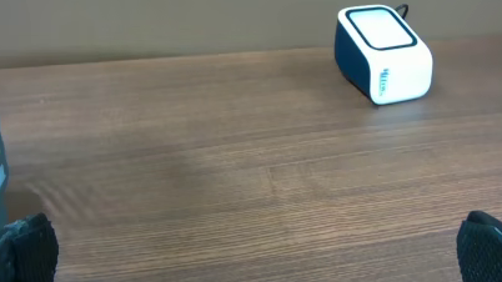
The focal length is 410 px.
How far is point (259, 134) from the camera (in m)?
0.437
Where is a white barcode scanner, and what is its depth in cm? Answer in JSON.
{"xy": [385, 60], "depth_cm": 47.3}
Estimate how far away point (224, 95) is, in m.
0.510
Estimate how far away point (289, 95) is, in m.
0.513
